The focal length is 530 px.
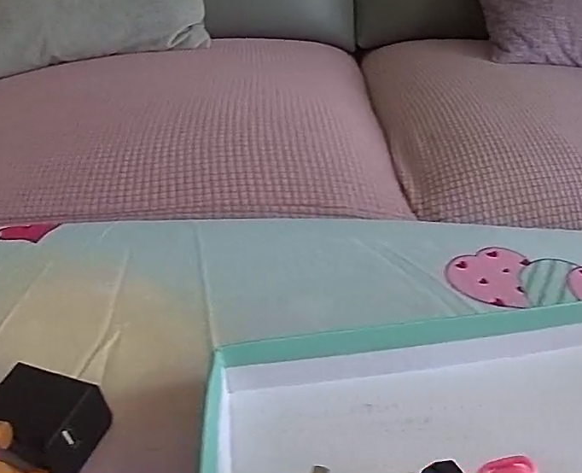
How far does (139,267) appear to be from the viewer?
0.319 metres

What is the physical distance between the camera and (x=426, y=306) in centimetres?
28.6

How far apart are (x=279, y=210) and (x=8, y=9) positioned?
61.8 centimetres

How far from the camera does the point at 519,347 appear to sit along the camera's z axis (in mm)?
249

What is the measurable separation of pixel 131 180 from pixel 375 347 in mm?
286

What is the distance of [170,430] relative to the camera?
0.225 metres

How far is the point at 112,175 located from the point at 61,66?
15.08 inches

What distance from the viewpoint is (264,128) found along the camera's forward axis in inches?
19.95

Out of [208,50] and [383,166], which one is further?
[208,50]

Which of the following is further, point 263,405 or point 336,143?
point 336,143

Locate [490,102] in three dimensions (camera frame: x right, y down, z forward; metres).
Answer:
(0.226, -0.152, 0.549)

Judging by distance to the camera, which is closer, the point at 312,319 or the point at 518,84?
the point at 312,319

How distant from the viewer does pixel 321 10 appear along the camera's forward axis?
0.841 metres

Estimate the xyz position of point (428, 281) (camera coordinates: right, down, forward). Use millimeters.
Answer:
(82, 25, 305)

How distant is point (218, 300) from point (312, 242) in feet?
0.260

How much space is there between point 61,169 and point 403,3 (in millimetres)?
636

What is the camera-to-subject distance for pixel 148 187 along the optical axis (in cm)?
42.9

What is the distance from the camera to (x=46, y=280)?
0.310 m

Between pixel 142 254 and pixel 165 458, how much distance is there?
152 mm

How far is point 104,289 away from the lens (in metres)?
0.303

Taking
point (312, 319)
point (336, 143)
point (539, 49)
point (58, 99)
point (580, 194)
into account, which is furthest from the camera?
point (539, 49)

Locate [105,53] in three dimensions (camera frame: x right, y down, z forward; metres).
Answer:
(-0.264, -0.282, 0.719)

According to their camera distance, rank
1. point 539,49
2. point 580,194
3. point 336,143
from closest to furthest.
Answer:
point 580,194
point 336,143
point 539,49
